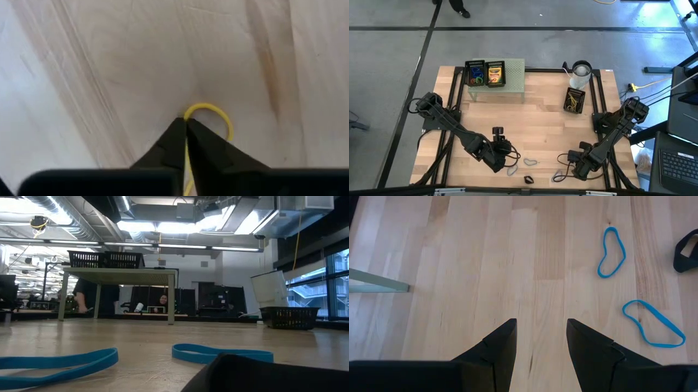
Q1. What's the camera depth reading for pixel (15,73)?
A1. 9.7 centimeters

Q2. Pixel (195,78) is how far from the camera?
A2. 9.7 centimeters

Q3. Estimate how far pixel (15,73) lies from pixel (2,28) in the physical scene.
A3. 2.1 centimeters

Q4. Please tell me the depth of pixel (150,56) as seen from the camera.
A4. 9.3 centimeters

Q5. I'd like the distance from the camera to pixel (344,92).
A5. 10.0 centimeters

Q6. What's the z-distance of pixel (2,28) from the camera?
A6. 8.9 centimeters

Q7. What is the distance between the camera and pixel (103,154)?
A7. 11.5 centimeters

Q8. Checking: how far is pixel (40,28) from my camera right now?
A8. 8.9 centimeters

